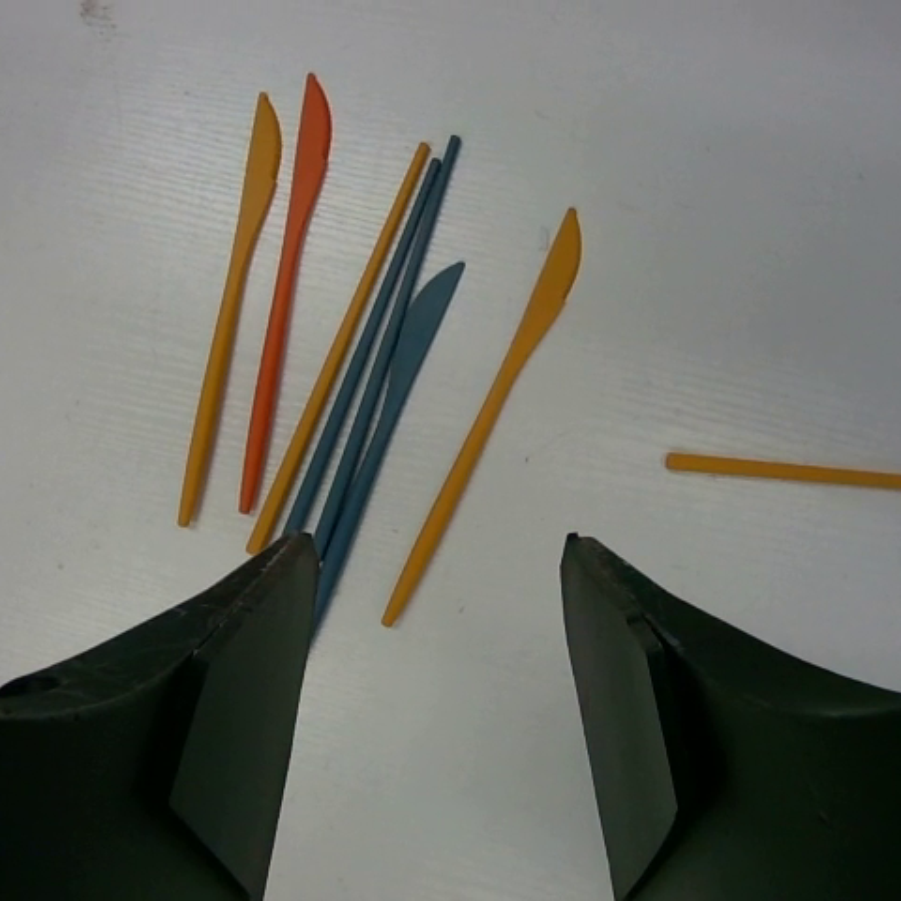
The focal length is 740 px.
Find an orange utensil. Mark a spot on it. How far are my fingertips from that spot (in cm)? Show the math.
Where the fingertips would meet: at (434, 551), depth ≈ 14.9 cm
Orange utensil: at (314, 141), depth ≈ 31.1 cm
Forward = object depth - fingertip depth = 31.1 - 14.9 = 16.2 cm
Right of the fingertips ≈ -5.1 cm
Down from the fingertips ≈ -15.0 cm
Straight-line distance = √(forward² + right² + down²) = √(16.2² + (-5.1)² + (-15.0)²) = 22.7 cm
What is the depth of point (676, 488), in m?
0.30
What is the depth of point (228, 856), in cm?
9.0
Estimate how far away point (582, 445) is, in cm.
30.4
